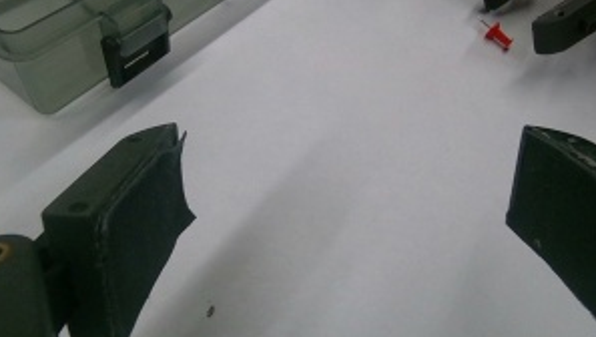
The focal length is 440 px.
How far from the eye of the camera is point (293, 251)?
0.488 ft

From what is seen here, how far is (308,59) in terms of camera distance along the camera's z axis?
195 millimetres

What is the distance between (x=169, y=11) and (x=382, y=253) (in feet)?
0.38

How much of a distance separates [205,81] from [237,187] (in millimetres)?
50

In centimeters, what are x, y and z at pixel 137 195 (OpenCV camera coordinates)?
(-2.7, 0.5, 7.5)

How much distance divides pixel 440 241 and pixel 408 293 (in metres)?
0.03

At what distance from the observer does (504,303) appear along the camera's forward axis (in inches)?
6.14

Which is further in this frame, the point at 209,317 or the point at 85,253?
the point at 209,317

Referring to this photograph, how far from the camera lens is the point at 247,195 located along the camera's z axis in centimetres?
15.5

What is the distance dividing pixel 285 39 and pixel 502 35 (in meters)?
0.12

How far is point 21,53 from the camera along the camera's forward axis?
0.410 ft

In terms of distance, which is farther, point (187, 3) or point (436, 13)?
point (436, 13)

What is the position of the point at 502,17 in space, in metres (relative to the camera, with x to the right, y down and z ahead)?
(0.118, -0.087, 0.243)

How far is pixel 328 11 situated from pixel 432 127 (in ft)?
0.26

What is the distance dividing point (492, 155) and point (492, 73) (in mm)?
52

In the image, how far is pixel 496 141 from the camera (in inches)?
7.64

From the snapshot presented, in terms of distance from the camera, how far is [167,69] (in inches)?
6.91

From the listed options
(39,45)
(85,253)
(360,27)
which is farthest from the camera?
(360,27)

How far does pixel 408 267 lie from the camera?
0.15 m

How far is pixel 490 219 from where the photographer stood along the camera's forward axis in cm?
17.2

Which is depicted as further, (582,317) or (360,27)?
(360,27)

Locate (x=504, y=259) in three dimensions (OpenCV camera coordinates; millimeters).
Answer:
(78, 34, 165)

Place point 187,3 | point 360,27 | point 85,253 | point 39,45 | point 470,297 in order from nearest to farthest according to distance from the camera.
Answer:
point 85,253, point 39,45, point 470,297, point 187,3, point 360,27
